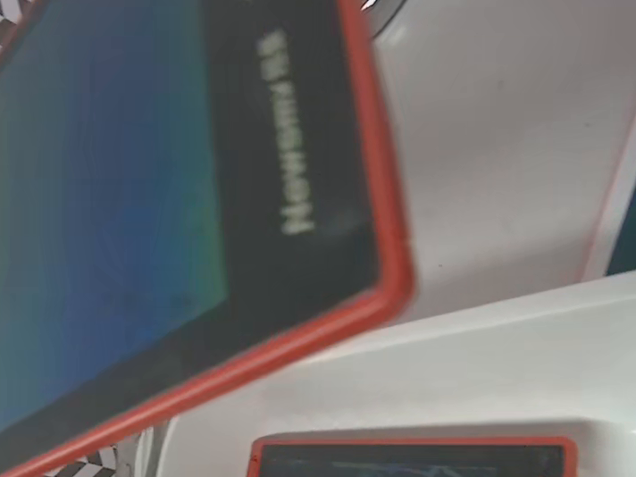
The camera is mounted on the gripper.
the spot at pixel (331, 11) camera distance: 10.0 cm
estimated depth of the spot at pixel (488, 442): 27.2 cm
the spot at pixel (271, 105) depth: 10.2 cm
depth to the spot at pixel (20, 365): 13.3 cm
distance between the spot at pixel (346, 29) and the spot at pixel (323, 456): 28.0 cm
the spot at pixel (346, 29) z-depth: 9.7 cm
